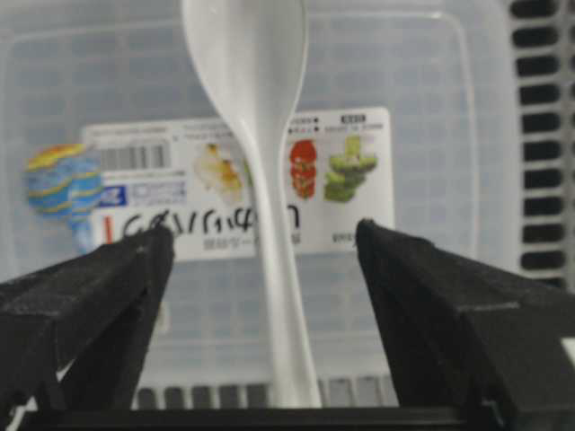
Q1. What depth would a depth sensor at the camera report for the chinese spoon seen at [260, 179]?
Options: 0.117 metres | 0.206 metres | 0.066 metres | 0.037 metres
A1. 0.206 metres

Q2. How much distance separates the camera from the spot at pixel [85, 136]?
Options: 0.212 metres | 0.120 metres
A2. 0.212 metres

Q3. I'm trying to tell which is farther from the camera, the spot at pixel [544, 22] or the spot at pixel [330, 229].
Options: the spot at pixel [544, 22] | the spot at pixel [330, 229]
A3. the spot at pixel [544, 22]

